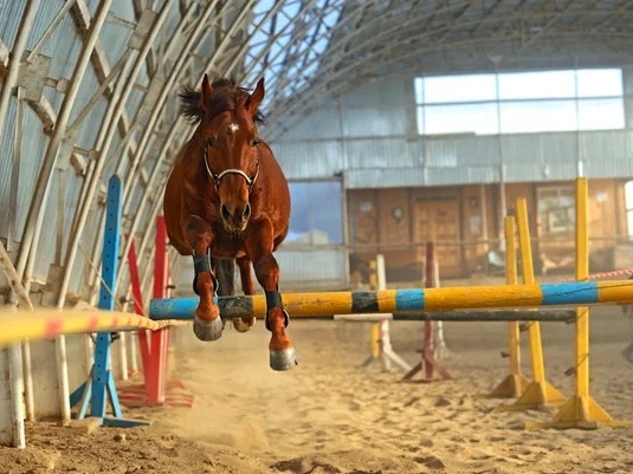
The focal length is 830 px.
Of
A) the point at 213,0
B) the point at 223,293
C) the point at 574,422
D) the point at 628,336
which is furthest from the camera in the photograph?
the point at 628,336

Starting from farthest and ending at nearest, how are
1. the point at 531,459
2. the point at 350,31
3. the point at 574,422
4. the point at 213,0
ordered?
the point at 350,31 → the point at 213,0 → the point at 574,422 → the point at 531,459

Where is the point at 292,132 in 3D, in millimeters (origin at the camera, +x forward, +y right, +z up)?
(31838, -913, 4012)

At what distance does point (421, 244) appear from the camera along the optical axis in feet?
101

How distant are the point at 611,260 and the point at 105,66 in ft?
78.9

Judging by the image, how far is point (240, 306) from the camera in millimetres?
4298

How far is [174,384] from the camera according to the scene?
12.6 metres

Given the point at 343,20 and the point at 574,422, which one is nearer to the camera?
the point at 574,422

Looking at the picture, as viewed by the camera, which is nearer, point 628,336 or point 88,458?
point 88,458

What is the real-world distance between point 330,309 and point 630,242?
28659 mm

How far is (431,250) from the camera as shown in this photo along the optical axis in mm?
14125

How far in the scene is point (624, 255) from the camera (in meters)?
30.5

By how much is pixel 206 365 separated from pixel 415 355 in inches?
212

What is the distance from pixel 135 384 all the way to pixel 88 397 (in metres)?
5.25

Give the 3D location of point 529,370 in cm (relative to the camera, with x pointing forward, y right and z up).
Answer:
(1593, 410, -257)

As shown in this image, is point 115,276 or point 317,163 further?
point 317,163

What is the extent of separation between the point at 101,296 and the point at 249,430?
2066mm

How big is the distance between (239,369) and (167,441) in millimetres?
10740

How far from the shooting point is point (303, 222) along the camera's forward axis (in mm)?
30966

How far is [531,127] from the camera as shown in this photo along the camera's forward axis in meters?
31.3

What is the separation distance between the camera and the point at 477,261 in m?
31.2

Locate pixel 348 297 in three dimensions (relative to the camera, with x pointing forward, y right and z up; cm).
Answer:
(445, 17, -32)

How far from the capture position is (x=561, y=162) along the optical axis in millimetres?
31058
